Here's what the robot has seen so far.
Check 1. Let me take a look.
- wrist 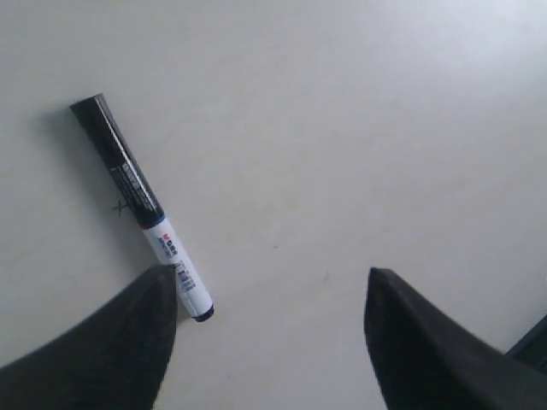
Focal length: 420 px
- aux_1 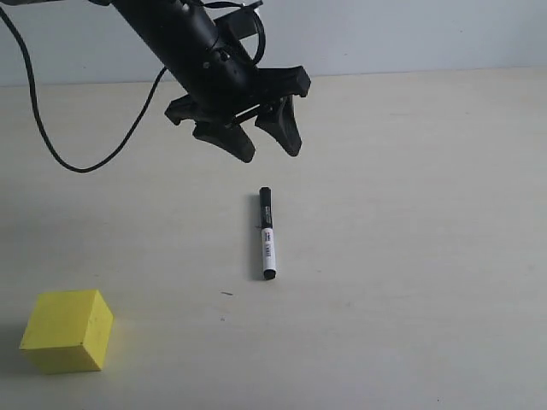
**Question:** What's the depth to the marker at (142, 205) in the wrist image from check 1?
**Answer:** Looks like 23.0 centimetres.

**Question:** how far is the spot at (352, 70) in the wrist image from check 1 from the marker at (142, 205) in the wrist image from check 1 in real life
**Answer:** Roughly 17.1 centimetres.

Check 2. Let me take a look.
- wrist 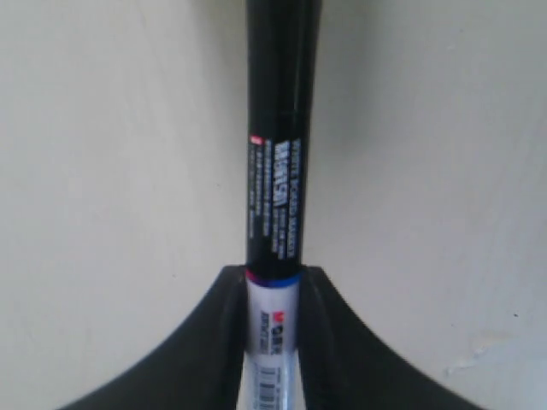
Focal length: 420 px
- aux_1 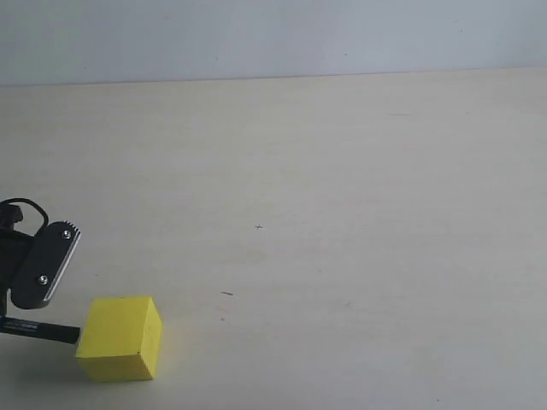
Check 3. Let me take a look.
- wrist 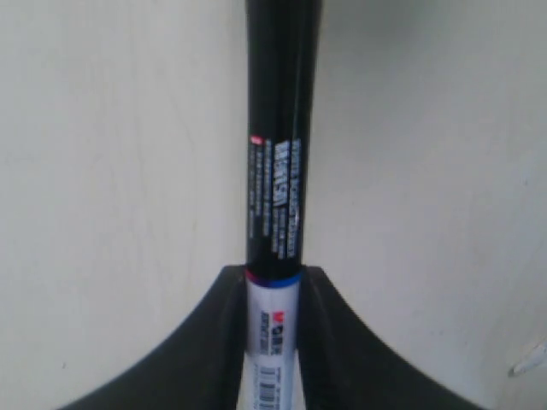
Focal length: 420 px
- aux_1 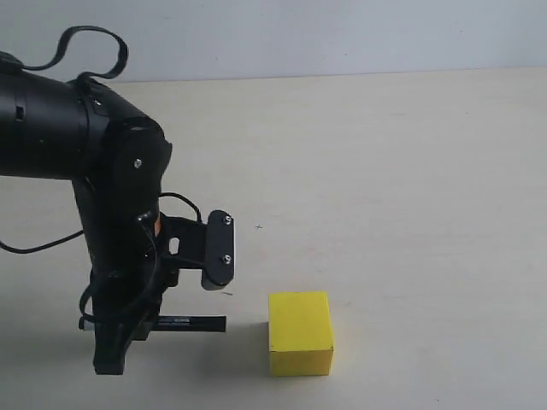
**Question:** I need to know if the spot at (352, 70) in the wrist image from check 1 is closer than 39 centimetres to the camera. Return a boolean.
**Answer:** True

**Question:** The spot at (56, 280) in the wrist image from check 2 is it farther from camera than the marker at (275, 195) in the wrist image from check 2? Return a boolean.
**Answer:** True

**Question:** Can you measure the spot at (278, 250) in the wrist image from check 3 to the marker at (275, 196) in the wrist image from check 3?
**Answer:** I get 1.3 centimetres.

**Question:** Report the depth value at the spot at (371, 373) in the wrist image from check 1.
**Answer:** 34.1 centimetres or so.

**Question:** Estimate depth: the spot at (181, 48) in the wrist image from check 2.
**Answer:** It's 13.7 centimetres away.

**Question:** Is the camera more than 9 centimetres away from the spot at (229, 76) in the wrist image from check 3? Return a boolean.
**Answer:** True

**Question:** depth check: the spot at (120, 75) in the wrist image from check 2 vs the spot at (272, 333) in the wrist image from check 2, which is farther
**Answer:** The spot at (120, 75) in the wrist image from check 2 is the farther one.

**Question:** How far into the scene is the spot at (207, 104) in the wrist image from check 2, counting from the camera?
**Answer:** Estimated at 14.7 centimetres.

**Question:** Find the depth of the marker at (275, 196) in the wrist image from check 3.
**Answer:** I'd estimate 8.9 centimetres.

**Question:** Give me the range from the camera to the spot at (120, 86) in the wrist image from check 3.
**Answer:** That's 12.8 centimetres.

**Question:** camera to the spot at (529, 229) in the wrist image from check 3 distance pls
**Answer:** 16.6 centimetres.

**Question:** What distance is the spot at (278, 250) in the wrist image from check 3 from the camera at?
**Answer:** I'd say 9.4 centimetres.

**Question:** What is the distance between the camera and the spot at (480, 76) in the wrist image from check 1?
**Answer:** About 35.6 centimetres from the camera.

